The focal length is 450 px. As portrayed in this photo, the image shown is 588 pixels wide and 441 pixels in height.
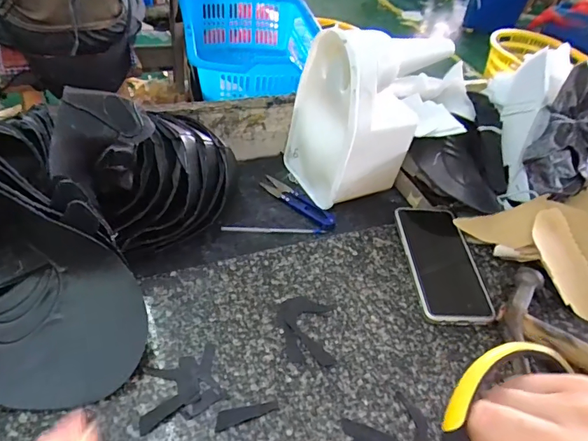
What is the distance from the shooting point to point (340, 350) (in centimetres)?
42.4

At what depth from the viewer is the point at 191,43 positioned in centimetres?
126.5

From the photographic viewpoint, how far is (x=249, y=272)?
477 mm

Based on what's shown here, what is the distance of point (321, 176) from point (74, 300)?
0.326 meters

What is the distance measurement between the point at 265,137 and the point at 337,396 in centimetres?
37.5

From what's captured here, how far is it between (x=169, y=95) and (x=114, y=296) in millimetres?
2077

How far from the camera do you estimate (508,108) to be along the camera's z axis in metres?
0.691

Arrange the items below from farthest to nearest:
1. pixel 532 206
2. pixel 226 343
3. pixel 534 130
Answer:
pixel 534 130, pixel 532 206, pixel 226 343

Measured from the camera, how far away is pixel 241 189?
0.602m

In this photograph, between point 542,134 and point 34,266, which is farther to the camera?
point 542,134

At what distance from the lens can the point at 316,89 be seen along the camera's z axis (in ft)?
1.821

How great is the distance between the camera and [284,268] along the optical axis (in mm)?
487

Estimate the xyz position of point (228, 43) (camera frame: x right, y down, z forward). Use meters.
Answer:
(-0.249, -0.675, 1.713)

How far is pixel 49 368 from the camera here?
36.4cm

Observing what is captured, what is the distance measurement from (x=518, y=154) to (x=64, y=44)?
114.2 centimetres

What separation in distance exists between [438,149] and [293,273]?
0.284 meters

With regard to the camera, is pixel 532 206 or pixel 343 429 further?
pixel 532 206

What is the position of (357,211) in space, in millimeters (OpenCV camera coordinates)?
(87, -12, 610)

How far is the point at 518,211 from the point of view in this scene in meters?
0.612

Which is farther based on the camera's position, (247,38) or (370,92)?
(247,38)

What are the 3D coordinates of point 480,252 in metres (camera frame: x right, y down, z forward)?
(0.228, 0.039, 0.549)

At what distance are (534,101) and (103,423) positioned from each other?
0.688 meters

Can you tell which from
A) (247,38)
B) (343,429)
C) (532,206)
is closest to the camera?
(343,429)
